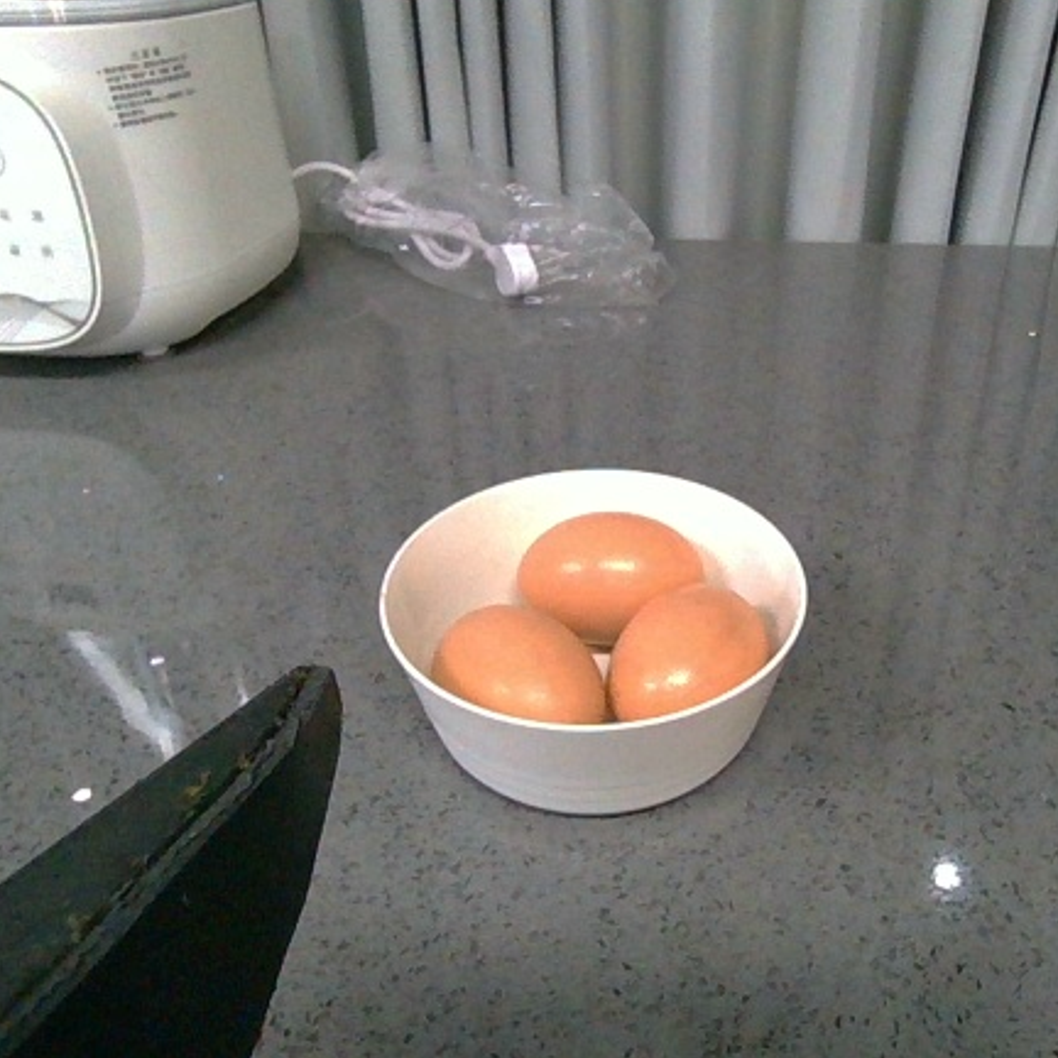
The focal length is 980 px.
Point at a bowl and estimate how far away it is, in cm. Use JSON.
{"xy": [615, 767], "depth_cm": 24.1}
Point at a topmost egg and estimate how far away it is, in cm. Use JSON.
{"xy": [598, 564], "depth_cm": 29.3}
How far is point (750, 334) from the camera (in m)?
0.570
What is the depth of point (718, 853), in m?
0.251
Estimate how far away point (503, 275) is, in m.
0.597
